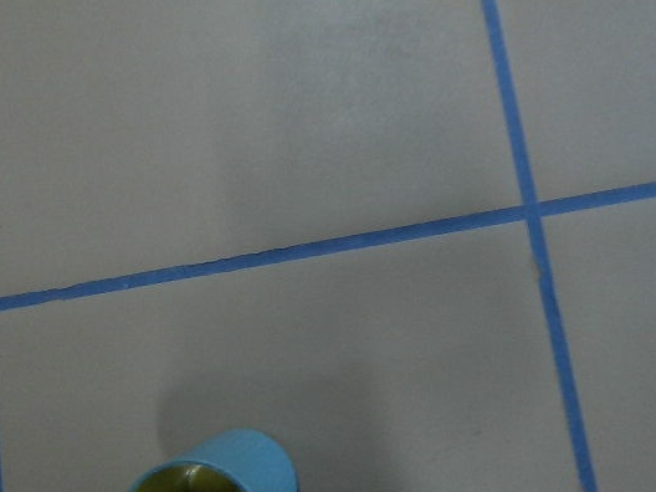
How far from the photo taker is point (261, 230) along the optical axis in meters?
0.405

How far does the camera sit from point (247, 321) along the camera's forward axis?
39.9cm

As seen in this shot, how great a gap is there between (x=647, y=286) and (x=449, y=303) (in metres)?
0.128

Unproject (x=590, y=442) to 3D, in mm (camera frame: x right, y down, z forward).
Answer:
(168, 126, 359)

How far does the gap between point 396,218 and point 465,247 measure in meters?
0.050

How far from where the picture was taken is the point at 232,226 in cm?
40.8

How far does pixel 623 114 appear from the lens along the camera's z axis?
38.0 cm

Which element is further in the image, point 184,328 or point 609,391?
point 184,328

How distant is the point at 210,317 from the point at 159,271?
0.050 meters

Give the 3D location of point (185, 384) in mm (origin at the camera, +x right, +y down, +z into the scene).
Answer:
(-99, 96, 400)

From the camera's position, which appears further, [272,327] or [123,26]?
[123,26]

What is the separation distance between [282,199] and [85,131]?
0.521 ft

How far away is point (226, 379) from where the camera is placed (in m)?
0.396

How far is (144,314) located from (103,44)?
20.6 cm

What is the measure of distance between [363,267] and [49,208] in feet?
0.774

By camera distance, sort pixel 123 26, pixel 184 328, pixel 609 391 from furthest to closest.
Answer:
pixel 123 26 > pixel 184 328 > pixel 609 391

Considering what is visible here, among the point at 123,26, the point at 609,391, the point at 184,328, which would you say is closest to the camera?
the point at 609,391

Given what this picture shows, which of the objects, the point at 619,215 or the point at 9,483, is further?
the point at 9,483

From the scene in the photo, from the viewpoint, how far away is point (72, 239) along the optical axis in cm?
42.4

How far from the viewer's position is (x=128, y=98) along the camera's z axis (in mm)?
431

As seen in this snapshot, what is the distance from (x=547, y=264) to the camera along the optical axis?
37.6 cm

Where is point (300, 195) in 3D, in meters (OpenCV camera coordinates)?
(-0.020, -0.035, 0.404)

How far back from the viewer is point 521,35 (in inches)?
15.58
